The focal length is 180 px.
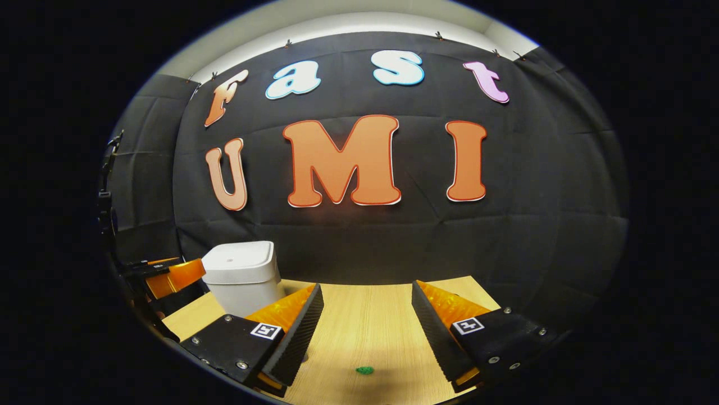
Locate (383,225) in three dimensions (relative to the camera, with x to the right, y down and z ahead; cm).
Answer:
(7.5, 6.1, 57.2)

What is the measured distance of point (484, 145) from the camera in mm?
474

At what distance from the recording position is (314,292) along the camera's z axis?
12.7 centimetres

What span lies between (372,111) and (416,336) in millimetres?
740

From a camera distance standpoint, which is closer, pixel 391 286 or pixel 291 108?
pixel 291 108

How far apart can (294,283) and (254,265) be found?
1.285 feet

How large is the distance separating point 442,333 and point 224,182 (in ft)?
2.584

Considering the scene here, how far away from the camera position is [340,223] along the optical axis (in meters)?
0.578

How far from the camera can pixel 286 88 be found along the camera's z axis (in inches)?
18.55

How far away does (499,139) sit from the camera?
45.8 centimetres

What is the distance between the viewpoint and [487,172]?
0.498 metres

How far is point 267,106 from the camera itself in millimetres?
493

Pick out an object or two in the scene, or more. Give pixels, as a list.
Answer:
- small green scrap (364, 370)

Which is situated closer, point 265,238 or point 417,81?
point 417,81

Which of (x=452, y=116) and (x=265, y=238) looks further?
(x=265, y=238)

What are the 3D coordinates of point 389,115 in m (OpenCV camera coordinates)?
(0.091, -0.323, 0.479)

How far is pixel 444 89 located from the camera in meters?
0.436

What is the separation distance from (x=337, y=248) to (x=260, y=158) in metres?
0.450
